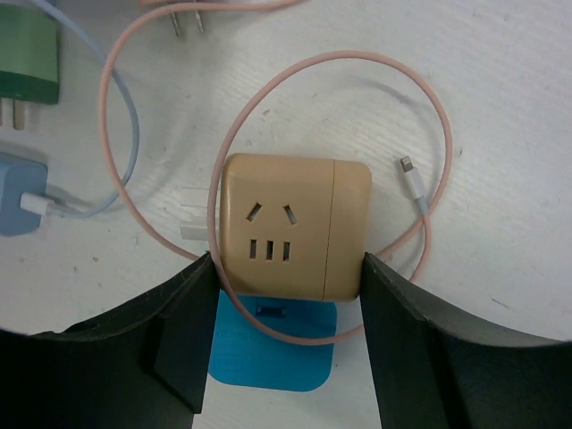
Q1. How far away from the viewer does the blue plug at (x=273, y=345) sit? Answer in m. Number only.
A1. 0.158

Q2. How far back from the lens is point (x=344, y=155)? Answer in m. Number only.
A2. 0.184

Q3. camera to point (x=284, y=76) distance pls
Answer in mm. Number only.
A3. 181

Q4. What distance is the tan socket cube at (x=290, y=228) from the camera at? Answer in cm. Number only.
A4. 12.8

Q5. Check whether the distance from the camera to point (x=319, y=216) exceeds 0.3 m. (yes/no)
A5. No.

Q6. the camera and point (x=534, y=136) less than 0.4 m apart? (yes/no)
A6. Yes.

